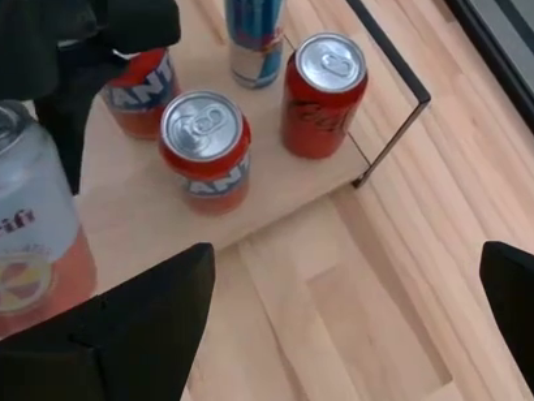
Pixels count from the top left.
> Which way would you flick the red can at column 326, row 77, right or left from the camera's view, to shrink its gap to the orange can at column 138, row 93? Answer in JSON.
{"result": "left"}
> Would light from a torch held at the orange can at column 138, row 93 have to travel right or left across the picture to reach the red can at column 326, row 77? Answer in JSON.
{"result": "right"}
